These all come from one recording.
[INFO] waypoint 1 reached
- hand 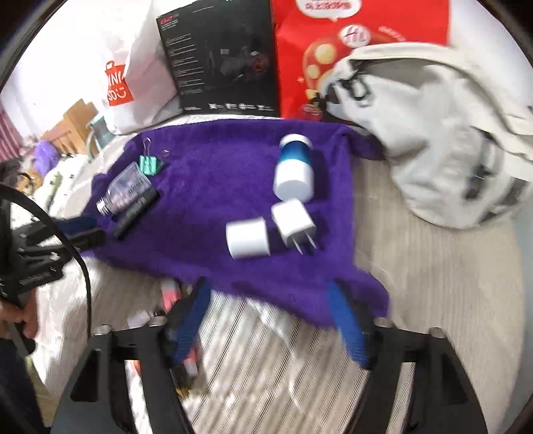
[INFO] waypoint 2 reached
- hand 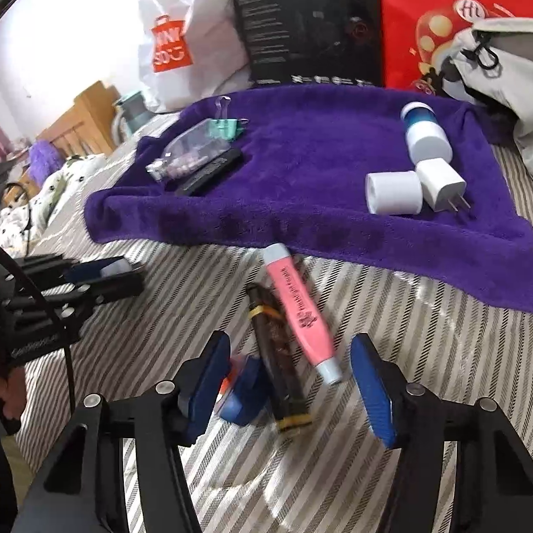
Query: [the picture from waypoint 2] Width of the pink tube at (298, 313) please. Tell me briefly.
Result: The real-world width of the pink tube at (298, 313) is close to 1.6 centimeters.
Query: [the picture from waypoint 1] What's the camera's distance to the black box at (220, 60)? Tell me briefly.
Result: Measured from the camera, the black box at (220, 60) is 23.9 centimeters away.
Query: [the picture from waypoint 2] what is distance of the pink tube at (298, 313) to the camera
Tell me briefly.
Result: The distance between the lens and the pink tube at (298, 313) is 13.2 centimeters.
